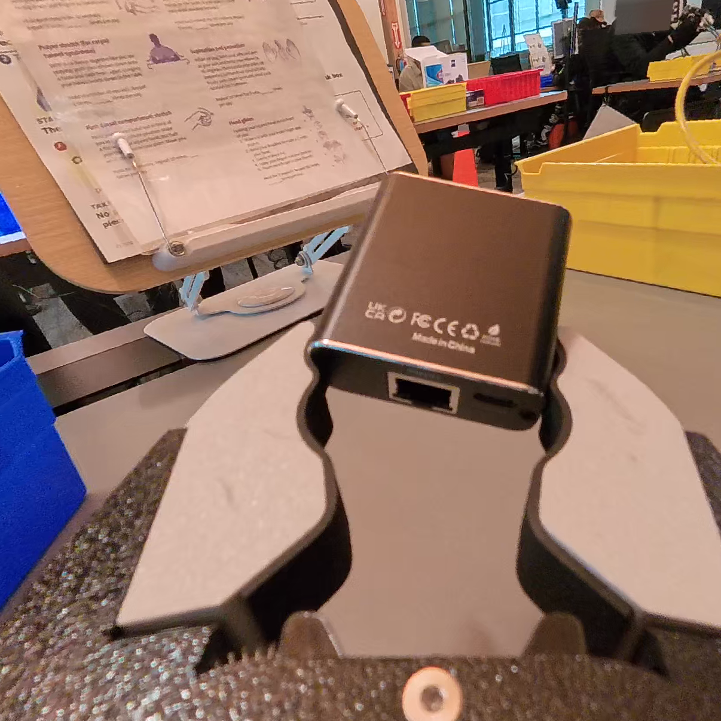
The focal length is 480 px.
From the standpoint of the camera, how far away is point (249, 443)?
0.090 metres

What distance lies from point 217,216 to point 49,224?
0.344 feet

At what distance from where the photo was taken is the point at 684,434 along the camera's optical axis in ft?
0.261

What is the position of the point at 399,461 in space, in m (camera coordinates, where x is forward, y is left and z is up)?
(0.273, -0.025, -0.058)

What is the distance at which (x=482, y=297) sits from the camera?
107mm

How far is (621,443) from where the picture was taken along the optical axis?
7.9cm

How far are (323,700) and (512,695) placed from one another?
19mm

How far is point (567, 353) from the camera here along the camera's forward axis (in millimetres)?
105

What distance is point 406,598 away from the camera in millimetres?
198

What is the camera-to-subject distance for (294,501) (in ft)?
0.253

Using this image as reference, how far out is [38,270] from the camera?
1.536 metres

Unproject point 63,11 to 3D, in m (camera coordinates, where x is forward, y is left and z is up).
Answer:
(0.388, 0.204, 0.249)

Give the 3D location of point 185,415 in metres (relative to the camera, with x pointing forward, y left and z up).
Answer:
(0.377, 0.123, -0.041)

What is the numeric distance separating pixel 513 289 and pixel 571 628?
73 mm

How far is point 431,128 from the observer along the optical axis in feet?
5.990
